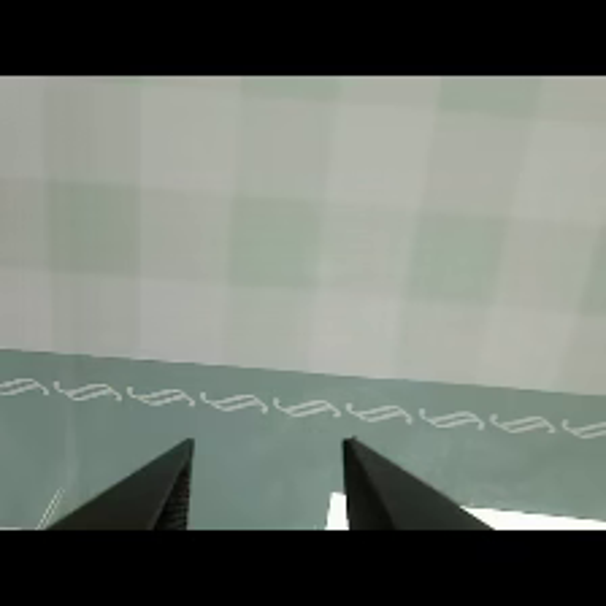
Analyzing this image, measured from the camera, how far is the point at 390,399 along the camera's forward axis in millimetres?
312

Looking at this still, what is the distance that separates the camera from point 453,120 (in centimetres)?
26.2

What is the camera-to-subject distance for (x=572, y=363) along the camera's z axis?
1.002 feet

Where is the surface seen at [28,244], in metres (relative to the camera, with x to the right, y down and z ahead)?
(-0.106, -0.042, 0.281)

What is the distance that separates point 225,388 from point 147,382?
1.54 inches

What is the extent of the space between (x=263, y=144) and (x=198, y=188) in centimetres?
3.4

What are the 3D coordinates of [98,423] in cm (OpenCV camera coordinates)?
(-8.4, 4.4, 31.6)

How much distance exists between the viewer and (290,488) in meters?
0.33

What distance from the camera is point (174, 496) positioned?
0.17m

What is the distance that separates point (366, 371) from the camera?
0.31 m

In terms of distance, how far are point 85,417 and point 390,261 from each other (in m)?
0.17

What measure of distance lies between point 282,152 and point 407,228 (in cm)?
6.5

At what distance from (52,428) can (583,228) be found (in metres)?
0.27

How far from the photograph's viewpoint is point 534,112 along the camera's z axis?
0.26 meters

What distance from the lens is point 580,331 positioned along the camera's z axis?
29.9 centimetres

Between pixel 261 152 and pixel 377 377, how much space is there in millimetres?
122

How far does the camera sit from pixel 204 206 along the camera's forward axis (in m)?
0.28

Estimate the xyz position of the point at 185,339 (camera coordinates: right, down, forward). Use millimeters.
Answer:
(-37, 1, 299)
